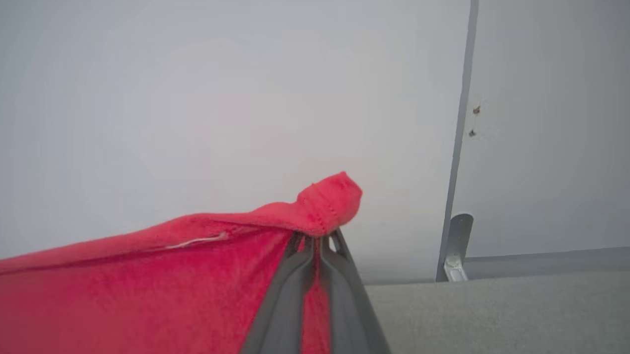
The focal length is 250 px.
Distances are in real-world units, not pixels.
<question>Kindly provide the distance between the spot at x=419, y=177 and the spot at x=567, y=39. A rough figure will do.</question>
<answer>27 centimetres</answer>
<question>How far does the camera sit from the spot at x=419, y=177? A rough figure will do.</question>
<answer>39 centimetres</answer>
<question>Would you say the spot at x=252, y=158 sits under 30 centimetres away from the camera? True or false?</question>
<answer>False</answer>
